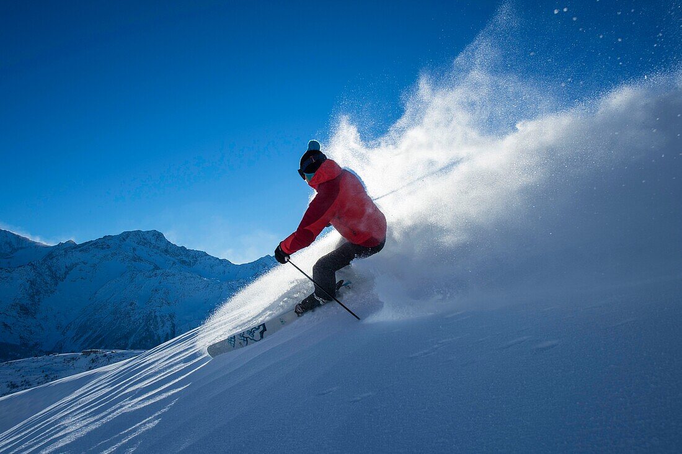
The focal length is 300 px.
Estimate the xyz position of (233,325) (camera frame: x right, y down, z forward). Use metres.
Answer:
(-2.01, 1.85, 5.63)

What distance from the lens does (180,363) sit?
4.64m

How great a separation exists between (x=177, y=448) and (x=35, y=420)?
22.8 feet

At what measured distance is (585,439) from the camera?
101cm

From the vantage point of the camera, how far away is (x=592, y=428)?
1035 mm

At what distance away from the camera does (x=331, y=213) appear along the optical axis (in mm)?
3814

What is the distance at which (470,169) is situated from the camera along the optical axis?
16.7 ft

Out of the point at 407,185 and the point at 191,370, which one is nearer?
the point at 191,370

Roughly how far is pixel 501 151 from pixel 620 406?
183 inches

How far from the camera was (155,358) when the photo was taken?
6617mm

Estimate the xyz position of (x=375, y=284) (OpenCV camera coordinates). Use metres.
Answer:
(0.47, 0.78, 4.07)

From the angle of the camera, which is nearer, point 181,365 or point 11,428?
point 181,365

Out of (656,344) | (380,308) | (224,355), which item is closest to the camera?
(656,344)

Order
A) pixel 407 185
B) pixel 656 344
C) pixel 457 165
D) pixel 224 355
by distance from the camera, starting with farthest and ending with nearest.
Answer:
pixel 407 185
pixel 457 165
pixel 224 355
pixel 656 344

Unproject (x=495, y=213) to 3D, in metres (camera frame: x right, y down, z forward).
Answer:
(1.93, -0.17, 3.77)

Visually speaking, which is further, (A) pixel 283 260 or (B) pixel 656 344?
(A) pixel 283 260

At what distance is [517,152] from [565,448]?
14.7ft

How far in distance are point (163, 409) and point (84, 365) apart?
36.5 m

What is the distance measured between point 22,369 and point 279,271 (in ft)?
112

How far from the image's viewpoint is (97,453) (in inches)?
91.4

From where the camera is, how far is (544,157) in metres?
4.10

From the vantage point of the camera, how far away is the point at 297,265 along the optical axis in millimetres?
6852

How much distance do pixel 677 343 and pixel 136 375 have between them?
22.3ft
